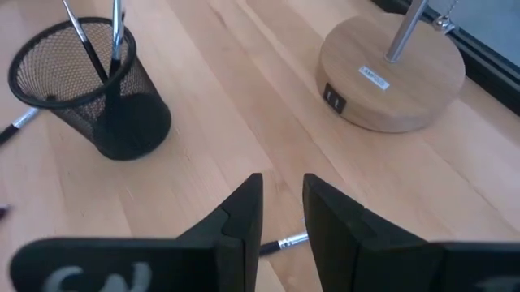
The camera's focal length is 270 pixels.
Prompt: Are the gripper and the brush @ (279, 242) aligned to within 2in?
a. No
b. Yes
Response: a.

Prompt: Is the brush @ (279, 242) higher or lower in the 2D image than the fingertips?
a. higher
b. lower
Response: b.

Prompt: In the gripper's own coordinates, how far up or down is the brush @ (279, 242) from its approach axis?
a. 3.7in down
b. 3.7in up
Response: a.

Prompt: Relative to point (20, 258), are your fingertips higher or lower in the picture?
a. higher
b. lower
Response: a.

